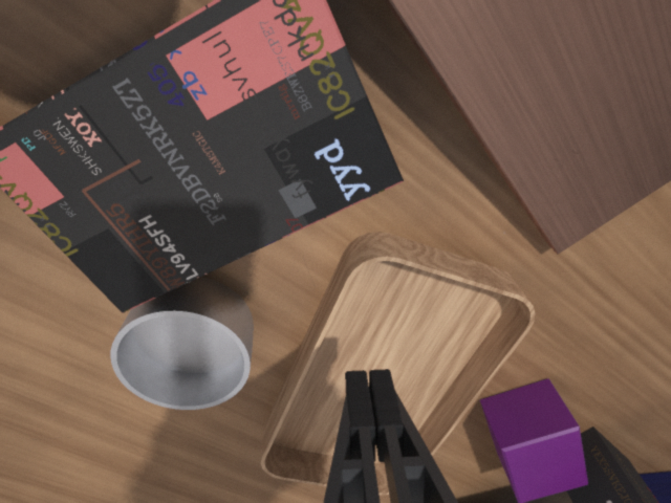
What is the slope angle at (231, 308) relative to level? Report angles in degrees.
88
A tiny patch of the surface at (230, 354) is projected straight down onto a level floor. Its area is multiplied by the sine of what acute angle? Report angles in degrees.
90
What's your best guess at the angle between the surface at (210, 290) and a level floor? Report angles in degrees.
87
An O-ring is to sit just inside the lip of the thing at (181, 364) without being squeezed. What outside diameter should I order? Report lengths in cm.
5
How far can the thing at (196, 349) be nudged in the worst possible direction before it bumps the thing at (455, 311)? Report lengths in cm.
2
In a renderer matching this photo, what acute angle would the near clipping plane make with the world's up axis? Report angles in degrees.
59
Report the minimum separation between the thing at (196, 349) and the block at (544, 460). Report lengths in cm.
13
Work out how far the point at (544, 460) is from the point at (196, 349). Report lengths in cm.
18
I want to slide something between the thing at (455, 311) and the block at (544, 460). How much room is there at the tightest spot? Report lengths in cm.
2
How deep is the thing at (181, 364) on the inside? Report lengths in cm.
2
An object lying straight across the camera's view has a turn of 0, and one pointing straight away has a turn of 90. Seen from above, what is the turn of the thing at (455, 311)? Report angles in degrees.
69
